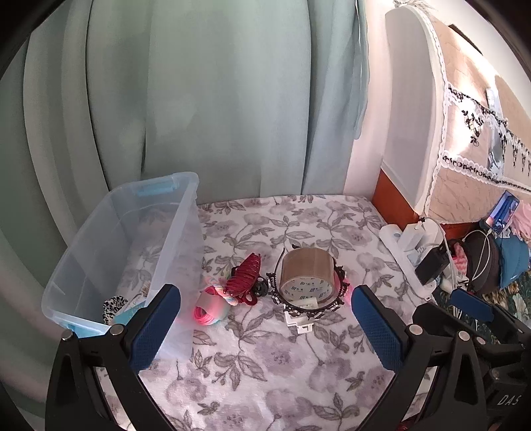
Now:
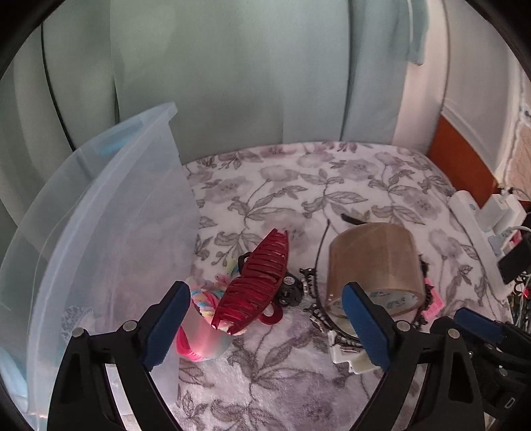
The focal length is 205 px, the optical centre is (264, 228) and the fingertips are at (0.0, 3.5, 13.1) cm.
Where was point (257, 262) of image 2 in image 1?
[242, 269]
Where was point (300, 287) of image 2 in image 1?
[267, 283]
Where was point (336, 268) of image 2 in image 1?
[284, 269]
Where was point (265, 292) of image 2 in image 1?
[247, 284]
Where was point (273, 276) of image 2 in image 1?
[251, 275]
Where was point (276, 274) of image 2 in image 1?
[253, 275]
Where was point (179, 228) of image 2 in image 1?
[189, 253]
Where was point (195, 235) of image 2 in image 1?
[201, 257]
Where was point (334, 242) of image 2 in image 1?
[284, 257]
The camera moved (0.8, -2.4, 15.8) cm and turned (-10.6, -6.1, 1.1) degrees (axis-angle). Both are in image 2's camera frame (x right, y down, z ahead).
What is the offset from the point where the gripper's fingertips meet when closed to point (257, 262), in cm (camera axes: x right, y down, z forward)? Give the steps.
Same point in image 1: (242, 269)
Lens distortion: small
Without the rotation = (242, 269) rotated by (10.6, 6.1, -1.1) degrees = (265, 231)
Disparity in y = 231 − 262 = -31 px
Pixels from centre = 231 − 228 = 3 px
Depth = (focal length × move down − pixels from centre × move ahead) / disparity = (205 × (-2.4) − 3 × 15.8) / (-31) = (-492 − 47.4) / (-31) = -539.4 / (-31) = 17.4 cm
Right of the camera = (x − centre x) × depth / focal length = (257 − 264) × 17.4 / 205 = -0.6 cm
Down from the camera = (y − centre y) × depth / focal length = (262 − 228) × 17.4 / 205 = 2.9 cm
Offset = (right, down, depth) − fingertips = (-0.6, 2.9, 17.4) − (0.0, 3.5, 13.1) = (-0.6, -0.6, 4.3) cm
Between the fingers? no
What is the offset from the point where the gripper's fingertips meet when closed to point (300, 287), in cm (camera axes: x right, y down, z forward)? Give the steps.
Same point in image 1: (267, 283)
Lens distortion: small
Without the rotation = (267, 283) rotated by (10.6, 6.1, -1.1) degrees = (289, 244)
Disparity in y = 244 − 287 = -43 px
Pixels from centre = 244 − 228 = 16 px
Depth = (focal length × move down − pixels from centre × move ahead) / disparity = (205 × (-2.4) − 16 × 15.8) / (-43) = (-492 − 252.8) / (-43) = -744.8 / (-43) = 17.3 cm
Right of the camera ≈ 3.2 cm
Down from the camera ≈ 5.3 cm
Offset = (right, down, depth) − fingertips = (3.2, 5.3, 17.3) − (0.0, 3.5, 13.1) = (3.2, 1.8, 4.2) cm
Between the fingers? no
